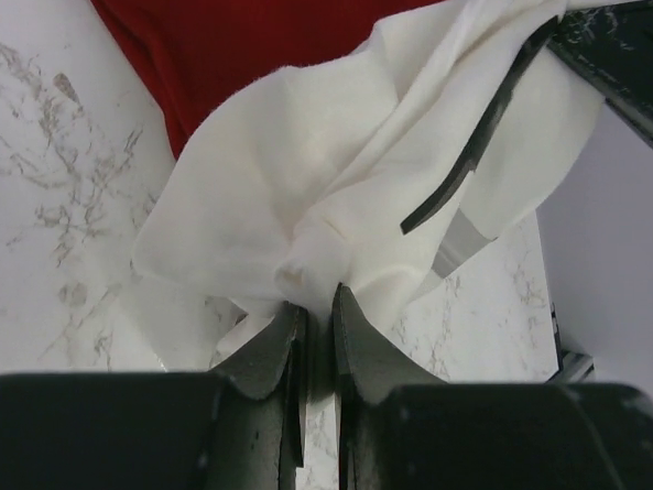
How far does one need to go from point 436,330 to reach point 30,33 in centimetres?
35.0

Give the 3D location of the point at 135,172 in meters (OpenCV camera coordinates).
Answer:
(-0.106, -0.040, 0.238)

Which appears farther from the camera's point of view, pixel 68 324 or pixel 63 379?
pixel 68 324

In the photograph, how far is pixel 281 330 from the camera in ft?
0.333

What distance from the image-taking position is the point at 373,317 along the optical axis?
0.517 feet

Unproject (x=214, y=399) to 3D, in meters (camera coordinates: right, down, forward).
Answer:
(-0.010, 0.013, 0.037)

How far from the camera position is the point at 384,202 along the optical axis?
0.145m

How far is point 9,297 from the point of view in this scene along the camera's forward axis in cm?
20.7

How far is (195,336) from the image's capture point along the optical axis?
0.855 ft

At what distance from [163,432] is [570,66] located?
0.716 ft

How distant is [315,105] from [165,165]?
0.143 meters

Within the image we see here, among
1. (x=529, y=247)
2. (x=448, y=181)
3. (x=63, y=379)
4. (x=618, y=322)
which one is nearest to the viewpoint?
(x=63, y=379)

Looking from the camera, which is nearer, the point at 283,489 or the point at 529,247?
the point at 283,489

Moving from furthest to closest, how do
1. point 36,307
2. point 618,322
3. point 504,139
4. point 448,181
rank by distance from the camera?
point 618,322 > point 36,307 > point 504,139 > point 448,181

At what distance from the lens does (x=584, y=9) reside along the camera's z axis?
0.601 feet

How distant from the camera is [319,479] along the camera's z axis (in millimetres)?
317

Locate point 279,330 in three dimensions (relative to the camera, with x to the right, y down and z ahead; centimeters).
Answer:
(-1.1, 2.0, 10.2)

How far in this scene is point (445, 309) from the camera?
39.0 cm

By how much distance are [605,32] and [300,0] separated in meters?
0.161

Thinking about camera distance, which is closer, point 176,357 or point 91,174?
point 91,174

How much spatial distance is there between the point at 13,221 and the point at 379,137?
0.183 metres

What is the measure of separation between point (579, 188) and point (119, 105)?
0.472m

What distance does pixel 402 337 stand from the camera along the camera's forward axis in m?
0.360
